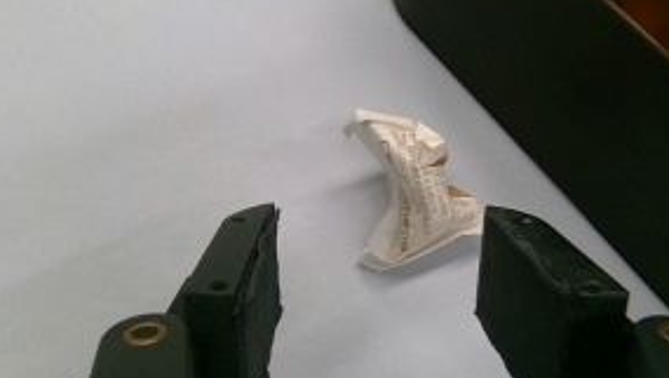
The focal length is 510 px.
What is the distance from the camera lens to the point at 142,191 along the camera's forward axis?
16.5 cm

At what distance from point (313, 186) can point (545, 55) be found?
8.4 centimetres

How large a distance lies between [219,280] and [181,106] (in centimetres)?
12.0

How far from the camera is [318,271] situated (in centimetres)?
15.8

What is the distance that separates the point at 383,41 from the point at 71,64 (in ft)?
0.381

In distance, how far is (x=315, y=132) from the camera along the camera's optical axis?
0.182 metres

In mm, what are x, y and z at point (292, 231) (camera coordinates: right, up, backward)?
(-14, -14, -164)

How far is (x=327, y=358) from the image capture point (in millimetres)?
147

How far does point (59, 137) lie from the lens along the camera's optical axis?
0.559 feet

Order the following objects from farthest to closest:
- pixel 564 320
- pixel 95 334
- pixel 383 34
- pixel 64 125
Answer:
pixel 383 34, pixel 64 125, pixel 95 334, pixel 564 320

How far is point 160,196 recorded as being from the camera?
16.4cm

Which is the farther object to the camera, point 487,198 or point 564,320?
point 487,198

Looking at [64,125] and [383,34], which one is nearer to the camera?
[64,125]

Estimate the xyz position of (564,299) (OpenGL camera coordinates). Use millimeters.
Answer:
(32, -15, -69)

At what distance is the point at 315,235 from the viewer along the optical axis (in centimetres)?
16.4

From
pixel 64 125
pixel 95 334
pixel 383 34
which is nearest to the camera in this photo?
pixel 95 334

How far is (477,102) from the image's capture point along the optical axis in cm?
19.6

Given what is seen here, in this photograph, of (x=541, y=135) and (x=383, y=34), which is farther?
(x=383, y=34)

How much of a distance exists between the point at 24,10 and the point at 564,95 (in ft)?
0.634

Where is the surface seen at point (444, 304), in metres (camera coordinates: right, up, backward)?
(0.035, -0.036, -0.158)

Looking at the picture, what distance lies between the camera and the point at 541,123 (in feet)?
0.563

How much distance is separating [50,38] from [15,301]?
0.322 ft

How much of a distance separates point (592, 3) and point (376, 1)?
0.096m
